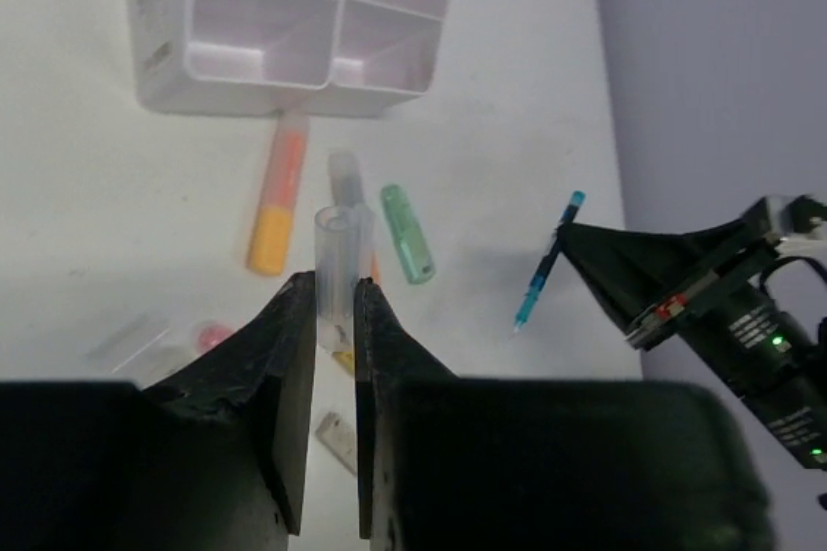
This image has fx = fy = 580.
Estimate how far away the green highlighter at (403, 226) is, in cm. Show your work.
True span: about 8.3 cm
Edges: (388, 187), (424, 281)
Span in pixels = sqrt((424 - 388)^2 + (281 - 187)^2) = 101 px
Depth = focal length * true span / span in pixels = 580 * 8.3 / 101 = 47.7 cm
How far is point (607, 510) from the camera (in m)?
0.029
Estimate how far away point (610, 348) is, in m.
0.691
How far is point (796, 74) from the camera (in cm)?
63.8
